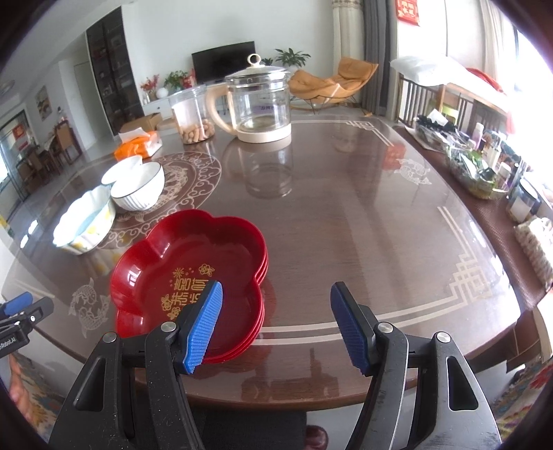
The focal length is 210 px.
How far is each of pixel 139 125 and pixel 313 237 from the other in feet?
10.317

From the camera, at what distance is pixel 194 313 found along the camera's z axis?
0.084m

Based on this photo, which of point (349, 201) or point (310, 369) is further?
point (349, 201)

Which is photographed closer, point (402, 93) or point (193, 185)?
point (193, 185)

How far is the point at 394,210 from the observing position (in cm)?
29.6

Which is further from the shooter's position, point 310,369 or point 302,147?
point 302,147

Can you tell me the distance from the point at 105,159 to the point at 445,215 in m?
1.066

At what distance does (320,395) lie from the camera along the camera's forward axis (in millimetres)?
147

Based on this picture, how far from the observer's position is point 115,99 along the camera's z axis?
222.5cm

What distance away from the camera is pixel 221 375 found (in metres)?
0.167

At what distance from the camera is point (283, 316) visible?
0.207m

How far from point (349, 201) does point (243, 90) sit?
342 millimetres

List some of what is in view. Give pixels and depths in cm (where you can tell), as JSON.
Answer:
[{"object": "scalloped blue-and-white bowl", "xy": [85, 222]}, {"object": "cluttered side shelf", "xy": [484, 163]}, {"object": "orange tissue pack", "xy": [139, 144], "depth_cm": 51.0}, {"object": "glass kettle", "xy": [258, 104]}, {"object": "plain white bowl", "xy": [121, 169], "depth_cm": 41.0}, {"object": "brown table", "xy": [345, 224], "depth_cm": 28.6}]

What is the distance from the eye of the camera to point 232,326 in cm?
18.4

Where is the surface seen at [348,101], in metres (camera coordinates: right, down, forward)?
(0.950, -1.611, 2.244)

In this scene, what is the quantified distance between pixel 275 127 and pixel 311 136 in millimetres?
94

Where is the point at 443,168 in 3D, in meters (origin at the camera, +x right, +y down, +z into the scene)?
(0.542, -0.194, 0.499)

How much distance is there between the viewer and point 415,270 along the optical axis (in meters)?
0.222
